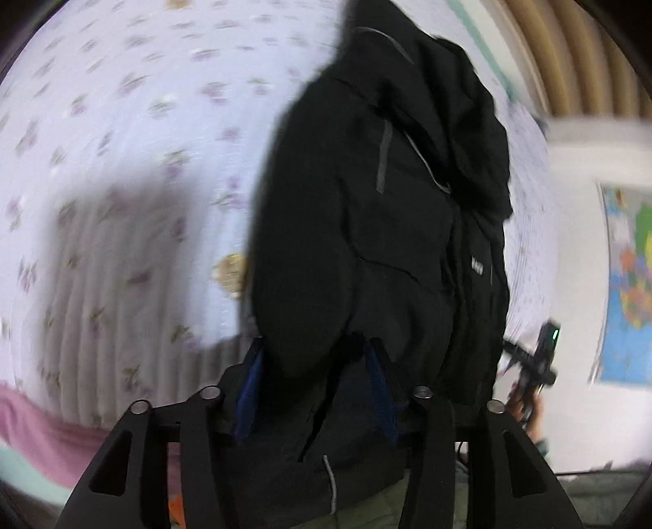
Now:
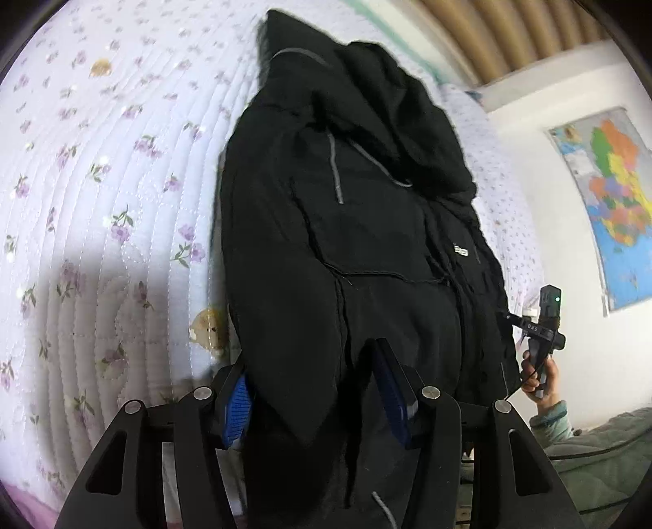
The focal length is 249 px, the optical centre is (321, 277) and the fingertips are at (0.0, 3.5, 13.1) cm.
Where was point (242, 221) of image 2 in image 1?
[289, 187]
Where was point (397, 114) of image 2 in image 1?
[457, 123]
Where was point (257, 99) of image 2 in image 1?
[331, 71]
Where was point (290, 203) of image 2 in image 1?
[334, 180]
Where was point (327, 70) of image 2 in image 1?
[404, 61]
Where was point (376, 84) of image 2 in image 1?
[446, 87]
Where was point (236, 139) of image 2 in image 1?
[303, 106]
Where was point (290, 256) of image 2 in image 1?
[321, 230]
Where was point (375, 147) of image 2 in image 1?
[427, 147]
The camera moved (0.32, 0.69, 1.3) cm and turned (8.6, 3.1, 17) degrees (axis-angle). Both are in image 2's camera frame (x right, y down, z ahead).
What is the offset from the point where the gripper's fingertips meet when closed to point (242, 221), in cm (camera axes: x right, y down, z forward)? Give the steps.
In image 1: (289, 187)
Lens distortion: small
Without the rotation = (289, 187) rotated by (-8.6, -3.1, -17) degrees = (258, 241)
Shift in y = 241 − 221 = 20 px
Pixels from centre = 241 − 277 = -36 px
Depth = (focal length × move down − pixels from centre × move ahead) ÷ shift = (249 × 0.69 − (-36) × 1.3) ÷ 20 = (171.81 − (-46.8)) ÷ 20 = 218.61 ÷ 20 = 10.9 cm
Right of the camera ≈ -3.6 cm
Down from the camera ≈ -2.6 cm
Offset = (right, down, depth) − fingertips = (-3.6, -2.6, 10.9) − (0.0, 3.5, 13.1) = (-3.6, -6.1, -2.2) cm
Between the fingers? no
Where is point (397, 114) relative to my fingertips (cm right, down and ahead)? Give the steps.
In image 1: (457, 123)
Lens distortion: too large to triangulate
Depth by eye ≈ 21.2 cm
Right of the camera ≈ 8.0 cm
Down from the camera ≈ -17.0 cm
Offset = (right, down, depth) − fingertips = (8.0, -17.0, 21.2) − (0.0, 3.5, 13.1) = (8.0, -20.5, 8.1) cm
Between the fingers? no
